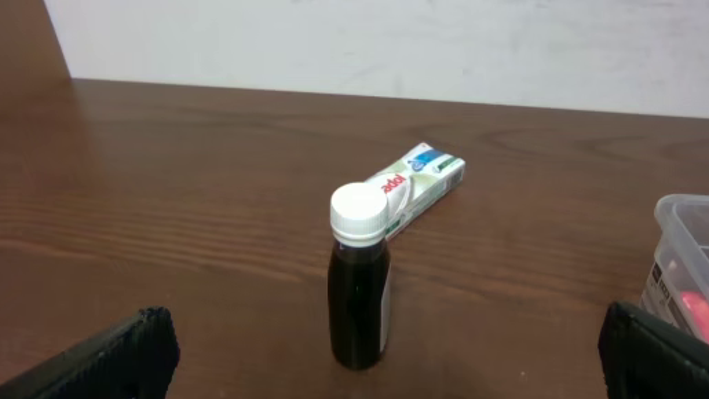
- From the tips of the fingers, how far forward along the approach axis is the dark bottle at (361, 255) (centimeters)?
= 11.9
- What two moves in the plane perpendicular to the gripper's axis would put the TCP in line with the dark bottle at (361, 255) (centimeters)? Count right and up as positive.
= -0.8, -7.1
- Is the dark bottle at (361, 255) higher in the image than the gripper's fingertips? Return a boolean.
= True
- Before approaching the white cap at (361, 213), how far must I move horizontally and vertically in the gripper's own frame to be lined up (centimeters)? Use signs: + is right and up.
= -0.7, -4.8
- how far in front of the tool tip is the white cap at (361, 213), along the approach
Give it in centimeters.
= 12.2
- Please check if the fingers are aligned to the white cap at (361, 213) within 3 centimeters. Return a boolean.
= False
